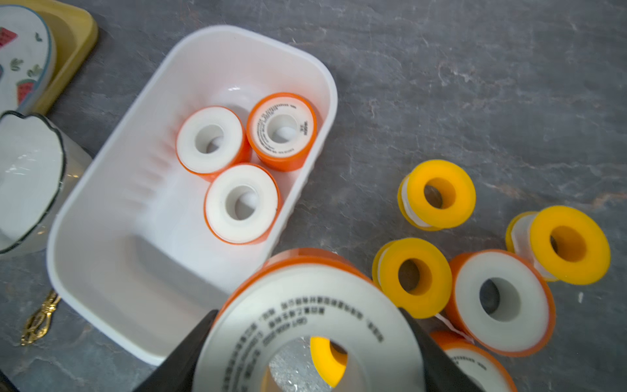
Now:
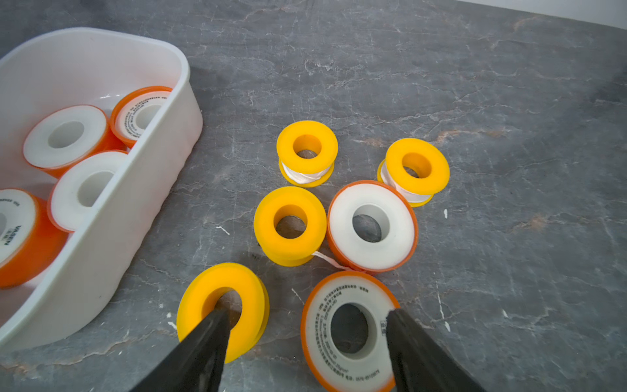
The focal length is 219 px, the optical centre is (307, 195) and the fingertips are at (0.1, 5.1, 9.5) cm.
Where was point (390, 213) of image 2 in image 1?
[524, 294]
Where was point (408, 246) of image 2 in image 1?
[537, 336]
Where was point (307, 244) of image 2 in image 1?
[429, 305]
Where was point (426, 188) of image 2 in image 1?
[575, 276]
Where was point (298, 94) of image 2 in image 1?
[427, 111]
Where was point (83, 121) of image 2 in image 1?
[221, 126]
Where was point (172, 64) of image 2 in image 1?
[315, 80]
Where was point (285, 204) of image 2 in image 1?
[411, 257]
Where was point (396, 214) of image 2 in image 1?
[531, 297]
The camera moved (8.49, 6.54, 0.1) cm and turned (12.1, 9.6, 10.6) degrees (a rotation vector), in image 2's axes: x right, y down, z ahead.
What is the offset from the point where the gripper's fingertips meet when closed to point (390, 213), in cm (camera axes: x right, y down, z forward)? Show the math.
In image 1: (524, 294)
Lens distortion: small
With the camera's turn undone = (524, 294) rotated by (-12.1, -9.6, -10.6) degrees = (494, 297)
Parallax in x = 494 − 390 = 104 px
Pixels from centre = 494 − 307 = 187 px
Depth = (focal length × move right − pixels from centre × move ahead) / parallax = (219 × 8.49 − 187 × 0.1) / 104 = (1859.31 − 18.7) / 104 = 1840.61 / 104 = 17.7 cm
Right of the camera = (x − centre x) × depth / focal length = (390 − 307) × 17.7 / 219 = 6.7 cm
Down from the camera = (y − centre y) × depth / focal length = (213 − 195) × 17.7 / 219 = 1.5 cm
Offset = (right, down, depth) − fingertips = (6.7, 1.5, 17.7) − (0.1, 5.1, 9.5) = (6.6, -3.6, 8.2) cm
Between the fingers? no
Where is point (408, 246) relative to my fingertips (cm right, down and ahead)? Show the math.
In image 1: (537, 336)
Lens distortion: small
With the camera's turn undone = (537, 336) rotated by (-12.1, -9.6, -10.6) degrees = (519, 337)
Parallax in x = 519 − 408 = 111 px
Pixels from centre = 519 − 307 = 212 px
Depth = (focal length × move right − pixels from centre × move ahead) / parallax = (219 × 8.49 − 212 × 0.1) / 111 = (1859.31 − 21.2) / 111 = 1838.11 / 111 = 16.6 cm
Right of the camera ≈ 7.7 cm
Down from the camera ≈ 3.6 cm
Offset = (right, down, depth) − fingertips = (7.7, 3.6, 16.6) − (0.1, 5.1, 9.5) = (7.6, -1.5, 7.1) cm
Between the fingers? no
